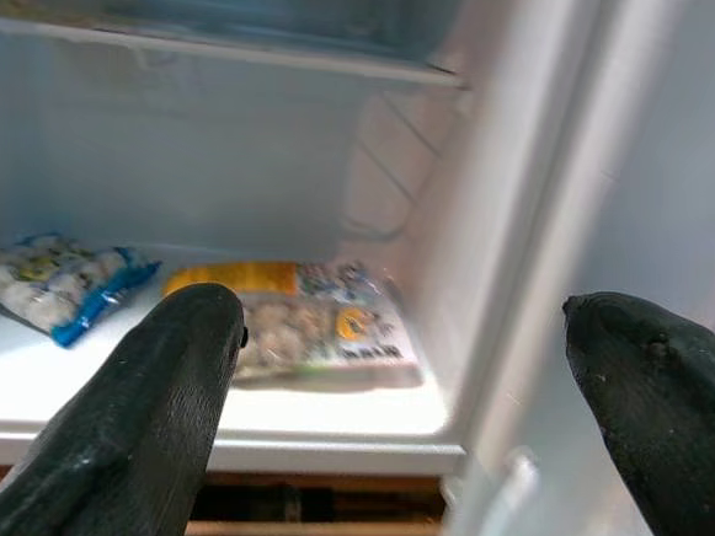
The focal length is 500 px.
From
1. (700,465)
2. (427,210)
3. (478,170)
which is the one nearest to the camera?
(700,465)

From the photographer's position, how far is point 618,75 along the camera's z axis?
0.532 feet

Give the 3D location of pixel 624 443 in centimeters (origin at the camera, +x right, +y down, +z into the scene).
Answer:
(4.3, 2.8, 8.0)

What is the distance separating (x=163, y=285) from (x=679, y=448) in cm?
36.2

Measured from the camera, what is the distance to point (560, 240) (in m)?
0.196

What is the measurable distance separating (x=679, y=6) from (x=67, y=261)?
382 millimetres

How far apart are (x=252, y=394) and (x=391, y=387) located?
86 mm

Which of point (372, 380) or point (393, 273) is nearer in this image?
point (372, 380)

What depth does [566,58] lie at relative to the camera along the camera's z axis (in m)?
0.195

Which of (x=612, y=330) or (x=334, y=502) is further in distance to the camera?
(x=334, y=502)

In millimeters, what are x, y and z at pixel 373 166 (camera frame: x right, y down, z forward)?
(13, -86, 420)

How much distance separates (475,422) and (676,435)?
218 millimetres

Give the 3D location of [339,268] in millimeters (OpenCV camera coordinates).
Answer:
(-15, 0, 405)

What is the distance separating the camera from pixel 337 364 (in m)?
0.309

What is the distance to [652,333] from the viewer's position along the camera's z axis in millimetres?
75

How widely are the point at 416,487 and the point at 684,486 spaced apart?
10.02 inches

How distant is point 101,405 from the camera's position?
2.40 inches

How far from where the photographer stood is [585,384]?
93mm

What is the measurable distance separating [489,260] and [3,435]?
27.3 cm

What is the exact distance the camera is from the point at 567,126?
0.655 ft

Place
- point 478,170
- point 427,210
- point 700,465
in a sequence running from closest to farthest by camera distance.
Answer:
1. point 700,465
2. point 478,170
3. point 427,210

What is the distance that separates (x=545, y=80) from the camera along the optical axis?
20.8cm

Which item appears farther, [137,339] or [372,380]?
[372,380]
